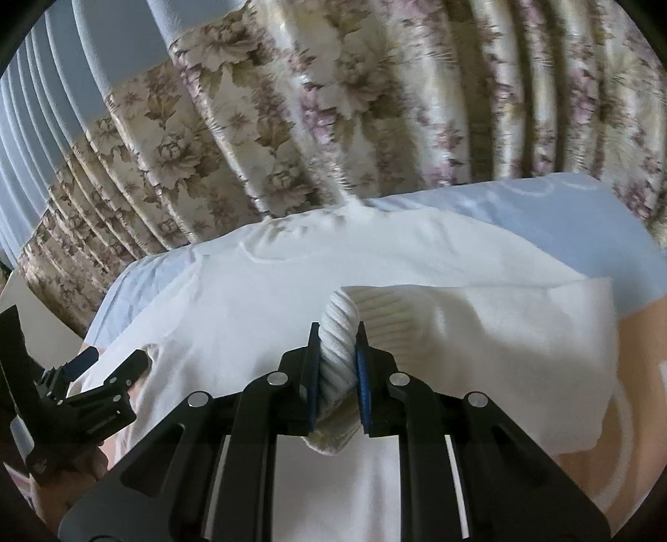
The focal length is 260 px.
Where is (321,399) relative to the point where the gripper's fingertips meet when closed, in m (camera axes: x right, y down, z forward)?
(-0.006, 0.014, -0.041)

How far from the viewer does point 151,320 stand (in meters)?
0.311

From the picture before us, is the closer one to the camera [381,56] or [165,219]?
[381,56]

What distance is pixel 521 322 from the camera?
15.2 cm

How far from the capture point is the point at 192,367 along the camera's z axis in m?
0.234

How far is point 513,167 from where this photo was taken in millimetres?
383

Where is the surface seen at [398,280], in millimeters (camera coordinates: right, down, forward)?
(59, 12, 231)

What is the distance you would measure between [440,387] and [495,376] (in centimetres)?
4.0

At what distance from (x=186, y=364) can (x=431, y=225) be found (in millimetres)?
309

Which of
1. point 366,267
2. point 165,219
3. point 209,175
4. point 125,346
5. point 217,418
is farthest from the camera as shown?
point 165,219

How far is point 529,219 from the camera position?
22.5 cm

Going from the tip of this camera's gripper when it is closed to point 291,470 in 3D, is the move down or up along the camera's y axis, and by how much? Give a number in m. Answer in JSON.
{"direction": "down", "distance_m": 0.111}

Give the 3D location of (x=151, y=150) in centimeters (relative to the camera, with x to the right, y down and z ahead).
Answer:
(-41.8, -26.8, 43.7)

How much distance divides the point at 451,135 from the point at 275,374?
452 millimetres

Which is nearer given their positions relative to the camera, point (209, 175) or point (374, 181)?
point (374, 181)

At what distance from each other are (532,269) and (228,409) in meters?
0.247

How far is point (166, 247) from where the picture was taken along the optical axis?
27.47 inches

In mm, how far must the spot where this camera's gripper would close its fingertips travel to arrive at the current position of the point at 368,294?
31

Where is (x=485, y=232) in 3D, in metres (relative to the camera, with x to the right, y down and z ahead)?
(0.154, -0.035, 0.228)

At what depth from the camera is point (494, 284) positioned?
19.0 cm

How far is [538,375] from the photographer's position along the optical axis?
0.129 metres

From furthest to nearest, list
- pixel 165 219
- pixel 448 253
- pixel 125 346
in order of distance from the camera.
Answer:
pixel 165 219
pixel 125 346
pixel 448 253

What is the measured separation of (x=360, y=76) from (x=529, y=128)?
1.128 feet

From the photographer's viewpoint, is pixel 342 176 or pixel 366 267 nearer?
pixel 366 267

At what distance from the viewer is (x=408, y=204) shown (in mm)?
307

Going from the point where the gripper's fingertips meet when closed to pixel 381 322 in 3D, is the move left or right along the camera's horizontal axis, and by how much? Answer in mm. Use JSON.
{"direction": "right", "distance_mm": 26}

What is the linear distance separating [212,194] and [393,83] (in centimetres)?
51.0
